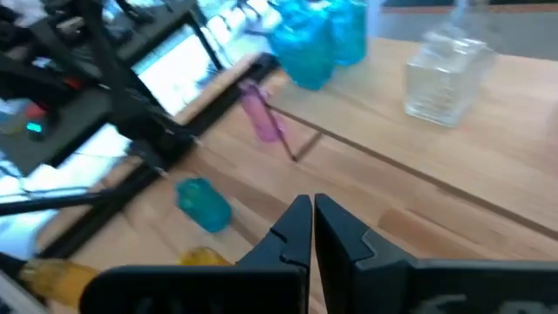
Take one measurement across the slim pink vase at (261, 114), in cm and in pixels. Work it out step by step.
True span ≈ 13.6 cm
Endpoints: (241, 83), (277, 139)
Span in the image = √((277 - 241)² + (139 - 83)²) = 67 px
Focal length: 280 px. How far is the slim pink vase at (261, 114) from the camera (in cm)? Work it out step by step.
Depth = focal length × true span / span in the image = 280 × 13.6 / 67 = 56.8 cm
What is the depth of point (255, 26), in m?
3.194
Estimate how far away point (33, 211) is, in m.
0.508
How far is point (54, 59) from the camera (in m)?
0.327
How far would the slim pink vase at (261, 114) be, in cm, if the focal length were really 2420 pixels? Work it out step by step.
Depth = focal length × true span / span in the image = 2420 × 13.6 / 67 = 491.2 cm
